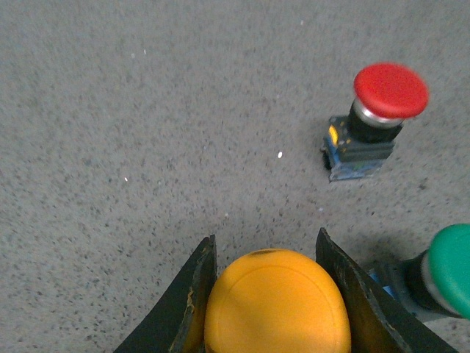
Order the green button near 449,250 and the yellow cap by distance to the camera: which is closest?
=> the yellow cap
Tell me if the red button near 391,90 would slide into a 2 cm opening without touching the sides.
=> no
What depth would a depth sensor at the camera report for the red button near 391,90? Round it.
=> 15 cm
